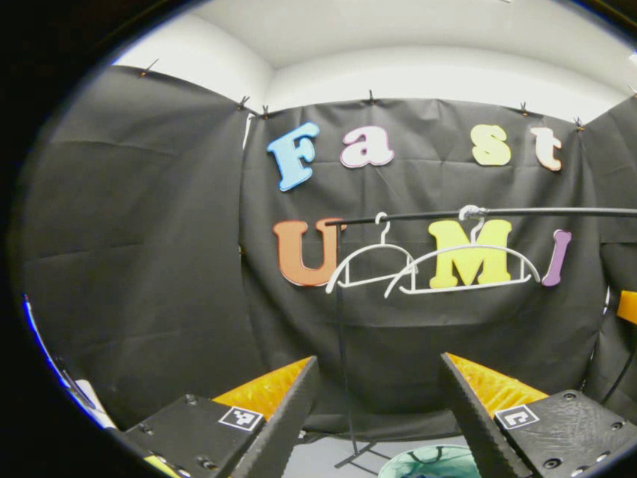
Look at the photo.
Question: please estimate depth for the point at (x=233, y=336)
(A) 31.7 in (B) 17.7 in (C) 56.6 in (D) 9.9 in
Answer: (A) 31.7 in

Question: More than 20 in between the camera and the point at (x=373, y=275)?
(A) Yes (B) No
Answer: (A) Yes

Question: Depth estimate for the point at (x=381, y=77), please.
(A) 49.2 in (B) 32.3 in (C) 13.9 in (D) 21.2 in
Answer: (A) 49.2 in

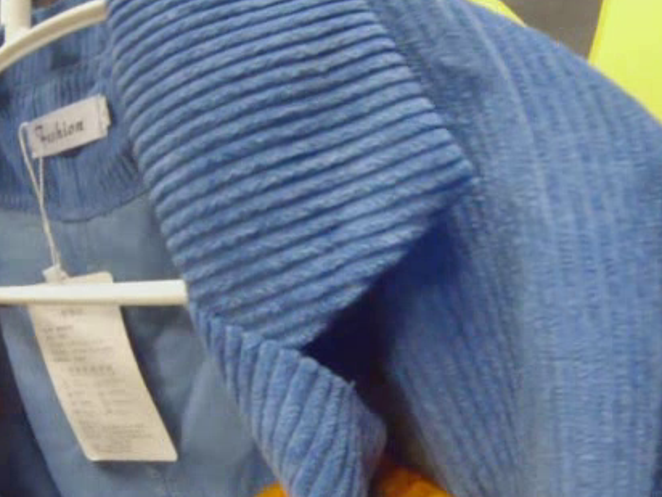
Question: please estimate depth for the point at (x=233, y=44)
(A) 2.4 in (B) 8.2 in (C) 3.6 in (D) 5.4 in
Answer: (C) 3.6 in

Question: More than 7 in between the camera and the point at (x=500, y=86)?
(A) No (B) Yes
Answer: (A) No

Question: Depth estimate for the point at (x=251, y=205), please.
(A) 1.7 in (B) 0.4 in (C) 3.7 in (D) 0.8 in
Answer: (C) 3.7 in

